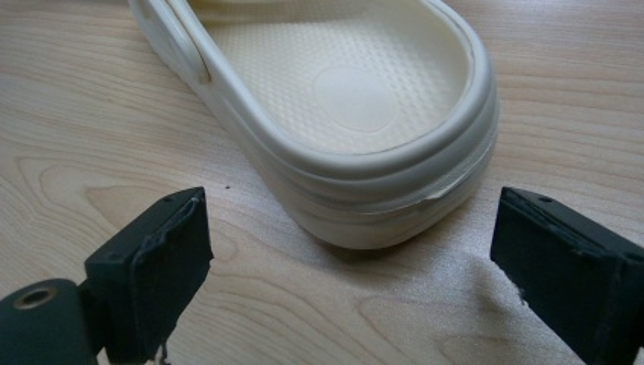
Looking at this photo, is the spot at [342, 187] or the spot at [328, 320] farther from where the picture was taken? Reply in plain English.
It's the spot at [328, 320].

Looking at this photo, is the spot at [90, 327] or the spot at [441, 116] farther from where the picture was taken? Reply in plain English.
It's the spot at [441, 116].

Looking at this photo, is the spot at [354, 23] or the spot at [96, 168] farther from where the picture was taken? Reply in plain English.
It's the spot at [96, 168].

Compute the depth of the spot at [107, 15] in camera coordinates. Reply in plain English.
It's roughly 10.8 inches from the lens.

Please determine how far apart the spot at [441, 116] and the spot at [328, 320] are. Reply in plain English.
Straight line: 3.2 inches.

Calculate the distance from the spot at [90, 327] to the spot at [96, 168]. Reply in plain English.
Looks like 6.3 inches.

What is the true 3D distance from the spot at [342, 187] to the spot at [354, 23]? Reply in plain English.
approx 3.5 inches

